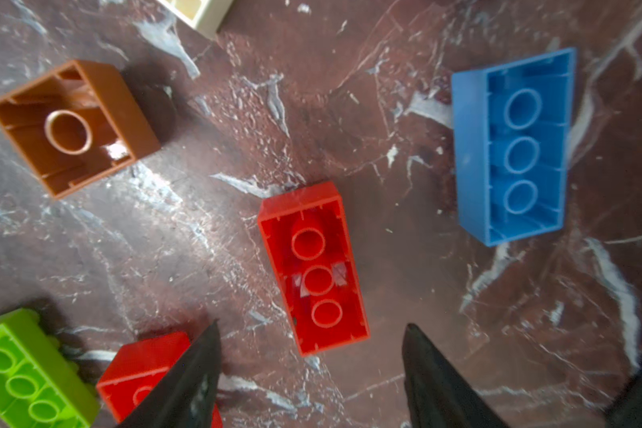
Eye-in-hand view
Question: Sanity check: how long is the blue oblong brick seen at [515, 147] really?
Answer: 2.5 inches

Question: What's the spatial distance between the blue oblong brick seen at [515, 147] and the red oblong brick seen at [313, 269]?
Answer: 3.6 inches

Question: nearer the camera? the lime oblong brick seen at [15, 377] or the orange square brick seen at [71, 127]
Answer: the orange square brick

